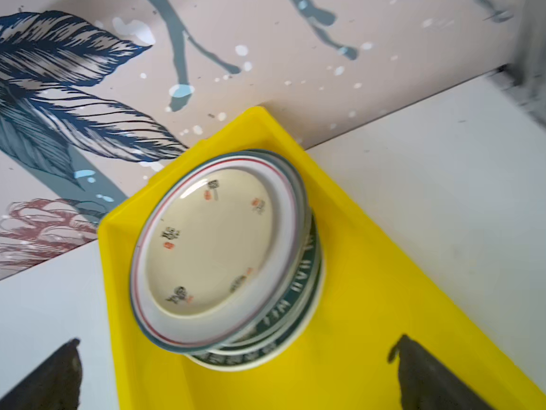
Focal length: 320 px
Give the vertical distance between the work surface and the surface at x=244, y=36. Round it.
Approx. 17 centimeters

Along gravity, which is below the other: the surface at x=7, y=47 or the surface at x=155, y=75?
The surface at x=155, y=75

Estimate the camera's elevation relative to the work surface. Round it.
Approx. 33 centimeters

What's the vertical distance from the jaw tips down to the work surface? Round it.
Approx. 23 centimeters

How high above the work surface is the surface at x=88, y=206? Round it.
Approx. 5 centimeters

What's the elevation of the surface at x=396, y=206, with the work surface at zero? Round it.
Approx. 0 centimeters

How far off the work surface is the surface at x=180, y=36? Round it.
Approx. 20 centimeters

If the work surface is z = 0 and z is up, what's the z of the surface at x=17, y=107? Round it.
Approx. 22 centimeters

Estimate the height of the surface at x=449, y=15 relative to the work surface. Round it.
Approx. 8 centimeters

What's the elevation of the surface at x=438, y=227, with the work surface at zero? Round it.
Approx. 0 centimeters

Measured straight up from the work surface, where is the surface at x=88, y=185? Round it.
Approx. 8 centimeters

